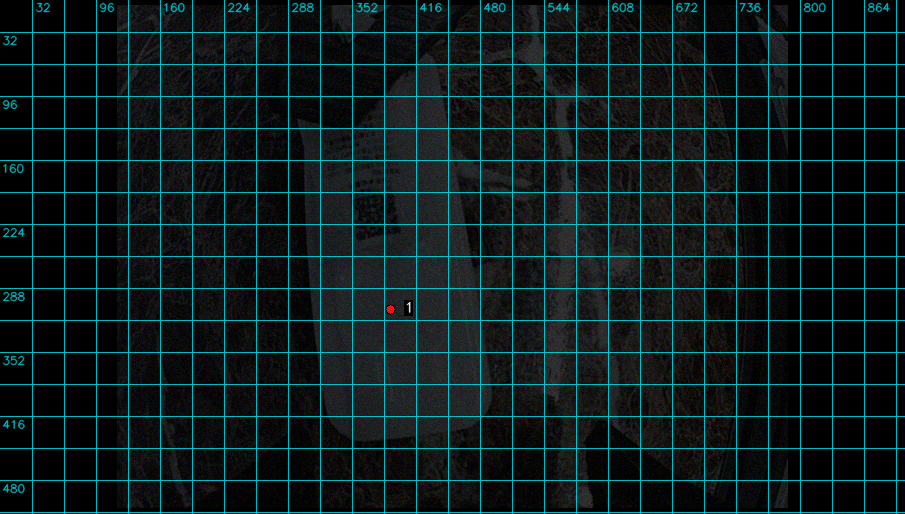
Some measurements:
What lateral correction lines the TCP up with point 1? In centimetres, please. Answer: About 1.7 cm left.
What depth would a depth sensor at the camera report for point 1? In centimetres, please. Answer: Approximately 9.4 cm.
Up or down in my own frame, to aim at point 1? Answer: The answer is up.
